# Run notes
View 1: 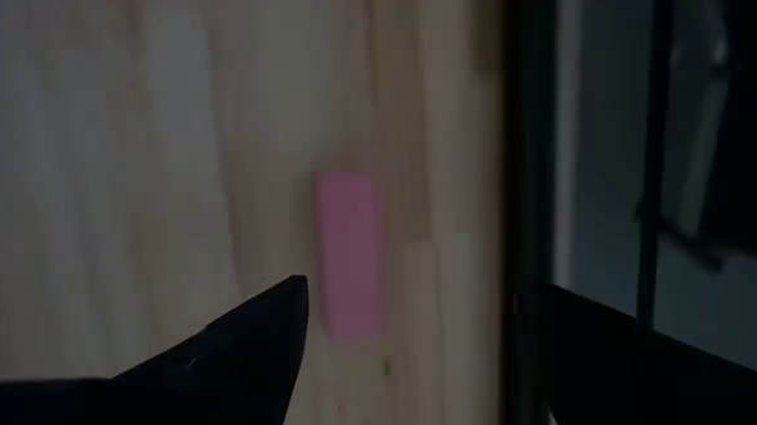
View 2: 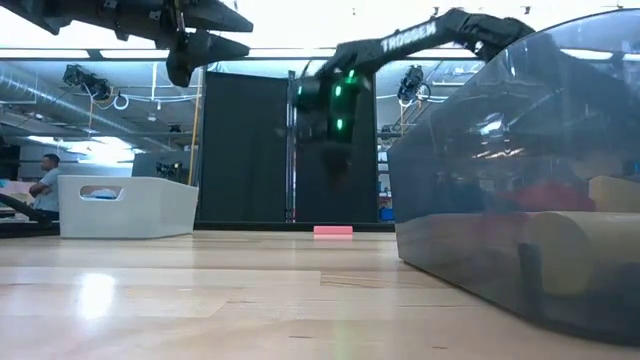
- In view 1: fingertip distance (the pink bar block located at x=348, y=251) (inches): 2.7
